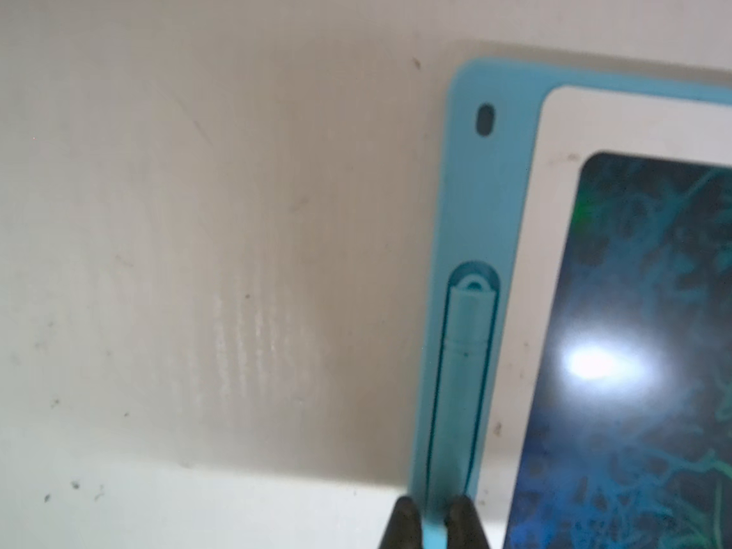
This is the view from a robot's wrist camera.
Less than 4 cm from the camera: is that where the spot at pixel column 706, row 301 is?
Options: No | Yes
No
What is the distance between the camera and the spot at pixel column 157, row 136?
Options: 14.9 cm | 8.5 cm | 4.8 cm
8.5 cm
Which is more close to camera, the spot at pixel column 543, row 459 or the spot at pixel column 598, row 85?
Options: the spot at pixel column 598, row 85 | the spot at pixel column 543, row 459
the spot at pixel column 598, row 85
